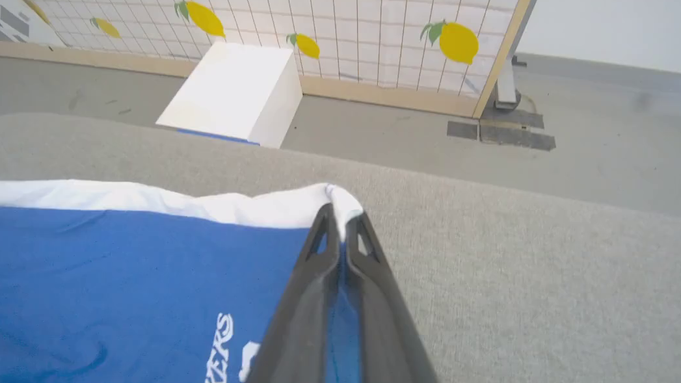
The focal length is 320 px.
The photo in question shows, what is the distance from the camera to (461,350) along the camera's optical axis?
0.222m

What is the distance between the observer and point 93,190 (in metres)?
0.204

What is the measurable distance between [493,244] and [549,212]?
0.068 metres

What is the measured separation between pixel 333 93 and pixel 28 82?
107.1 cm

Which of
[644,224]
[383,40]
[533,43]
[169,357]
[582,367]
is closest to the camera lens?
[169,357]

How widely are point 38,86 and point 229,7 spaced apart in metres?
0.818

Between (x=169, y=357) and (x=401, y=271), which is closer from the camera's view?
(x=169, y=357)

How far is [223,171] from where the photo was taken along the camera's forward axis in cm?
32.2

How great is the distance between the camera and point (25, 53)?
1.049 metres

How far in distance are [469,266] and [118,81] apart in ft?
3.790

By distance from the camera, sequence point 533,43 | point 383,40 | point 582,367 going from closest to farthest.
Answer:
1. point 582,367
2. point 383,40
3. point 533,43

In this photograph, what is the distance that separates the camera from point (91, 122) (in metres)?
0.383

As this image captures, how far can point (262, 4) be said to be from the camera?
68.0 centimetres

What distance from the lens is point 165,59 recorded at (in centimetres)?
89.9

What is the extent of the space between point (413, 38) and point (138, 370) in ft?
2.270

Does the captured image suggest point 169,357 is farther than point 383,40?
No

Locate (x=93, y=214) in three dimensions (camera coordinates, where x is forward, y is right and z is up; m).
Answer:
(0.203, -0.162, -0.015)

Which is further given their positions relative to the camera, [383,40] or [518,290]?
[383,40]

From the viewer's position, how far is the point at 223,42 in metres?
0.795

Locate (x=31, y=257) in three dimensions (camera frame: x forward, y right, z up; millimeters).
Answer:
(190, -194, -41)

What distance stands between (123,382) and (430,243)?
0.728 feet

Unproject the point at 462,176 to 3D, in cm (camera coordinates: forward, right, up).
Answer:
(70.4, 26.3, 3.2)

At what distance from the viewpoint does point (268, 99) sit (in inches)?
27.20
